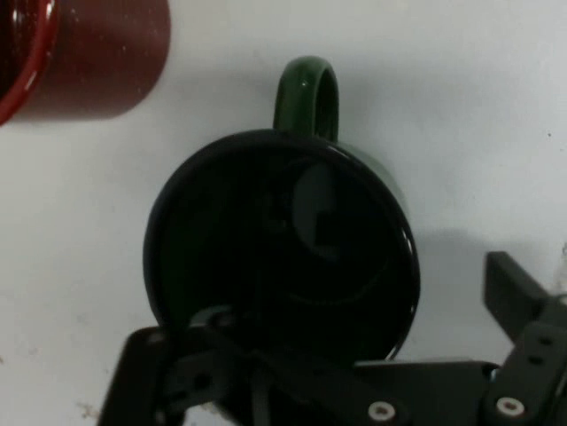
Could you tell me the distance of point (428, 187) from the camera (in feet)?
0.759

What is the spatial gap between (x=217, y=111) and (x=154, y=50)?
0.038 meters

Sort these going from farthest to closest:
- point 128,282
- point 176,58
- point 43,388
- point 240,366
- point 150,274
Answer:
point 43,388 → point 128,282 → point 176,58 → point 150,274 → point 240,366

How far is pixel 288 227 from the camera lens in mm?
238

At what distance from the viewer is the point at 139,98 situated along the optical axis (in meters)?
0.248

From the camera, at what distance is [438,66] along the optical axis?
22.1cm

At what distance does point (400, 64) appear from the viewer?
0.737 feet

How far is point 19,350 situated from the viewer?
0.306 meters

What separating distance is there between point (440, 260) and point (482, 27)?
0.319ft

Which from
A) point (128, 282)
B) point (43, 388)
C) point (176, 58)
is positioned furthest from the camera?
point (43, 388)

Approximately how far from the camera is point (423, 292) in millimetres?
241

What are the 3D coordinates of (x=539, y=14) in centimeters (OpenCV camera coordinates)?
(9.9, -7.7, 21.0)

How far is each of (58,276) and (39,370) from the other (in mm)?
59

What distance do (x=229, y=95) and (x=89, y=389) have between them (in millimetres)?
179

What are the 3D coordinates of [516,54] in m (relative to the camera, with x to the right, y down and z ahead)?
(0.092, -0.062, 0.214)

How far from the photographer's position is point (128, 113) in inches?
10.27

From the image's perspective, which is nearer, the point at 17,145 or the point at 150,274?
the point at 150,274

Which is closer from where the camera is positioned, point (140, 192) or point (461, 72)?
point (461, 72)

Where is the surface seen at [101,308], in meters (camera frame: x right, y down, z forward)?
(-0.097, 0.051, 0.287)

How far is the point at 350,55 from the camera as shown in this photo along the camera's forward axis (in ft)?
0.753

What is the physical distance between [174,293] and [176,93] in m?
0.104

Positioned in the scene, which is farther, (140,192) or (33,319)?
(33,319)

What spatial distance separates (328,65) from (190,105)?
0.075 metres
